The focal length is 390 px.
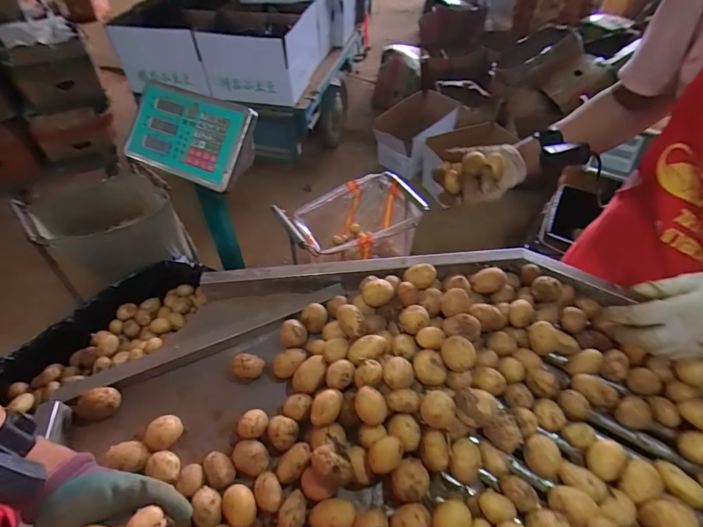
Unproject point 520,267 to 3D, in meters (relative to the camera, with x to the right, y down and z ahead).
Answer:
(0.284, 0.007, 0.647)

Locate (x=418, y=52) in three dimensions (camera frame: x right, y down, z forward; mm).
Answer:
(414, -1303, 2374)

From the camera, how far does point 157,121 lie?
2.287 ft

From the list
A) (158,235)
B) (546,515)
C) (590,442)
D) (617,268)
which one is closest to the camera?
(546,515)

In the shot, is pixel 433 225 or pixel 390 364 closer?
pixel 390 364

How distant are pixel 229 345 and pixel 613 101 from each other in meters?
0.707

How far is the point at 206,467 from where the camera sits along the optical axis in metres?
0.476

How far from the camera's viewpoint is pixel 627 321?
43.8 centimetres

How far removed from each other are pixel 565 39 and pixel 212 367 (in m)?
2.218

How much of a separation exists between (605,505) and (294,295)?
496mm

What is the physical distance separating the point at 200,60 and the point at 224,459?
1670mm

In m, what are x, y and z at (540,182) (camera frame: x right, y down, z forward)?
(0.802, -0.344, 1.641)

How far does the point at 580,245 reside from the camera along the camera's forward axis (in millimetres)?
732

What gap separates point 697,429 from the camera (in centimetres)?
47.8

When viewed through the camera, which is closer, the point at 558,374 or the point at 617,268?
the point at 558,374

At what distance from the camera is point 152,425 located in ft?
1.639

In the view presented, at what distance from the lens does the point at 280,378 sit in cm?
57.0

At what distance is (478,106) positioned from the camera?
2.187m

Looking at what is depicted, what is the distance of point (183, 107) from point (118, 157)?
166.9 cm

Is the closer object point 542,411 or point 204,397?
point 542,411

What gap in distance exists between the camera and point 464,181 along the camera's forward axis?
0.616m

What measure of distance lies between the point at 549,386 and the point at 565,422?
47 mm

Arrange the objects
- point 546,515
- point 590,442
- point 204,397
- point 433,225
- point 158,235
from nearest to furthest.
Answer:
point 546,515 → point 590,442 → point 204,397 → point 158,235 → point 433,225
